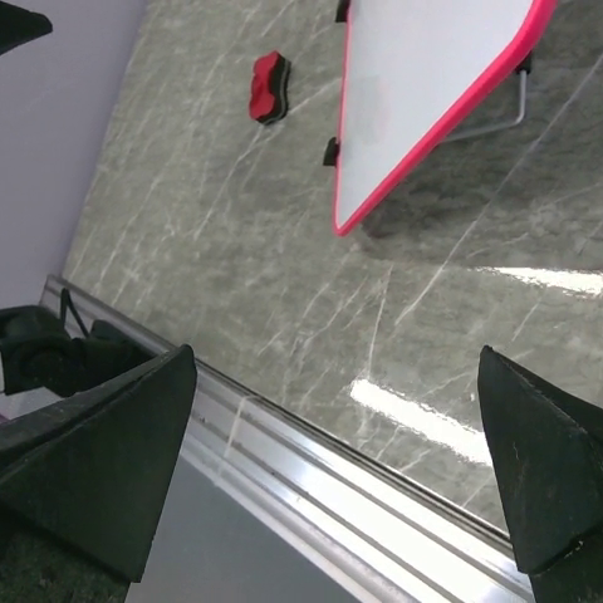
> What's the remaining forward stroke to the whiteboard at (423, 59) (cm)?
Approximately 18 centimeters.
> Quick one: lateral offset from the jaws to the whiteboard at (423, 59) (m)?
0.04 meters to the right.
